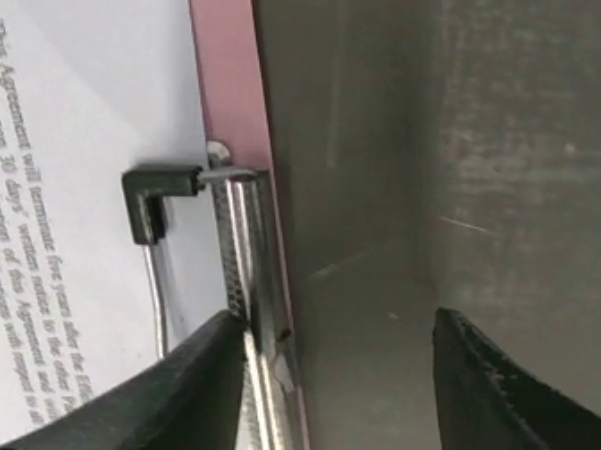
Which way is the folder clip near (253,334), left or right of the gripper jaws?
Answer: left
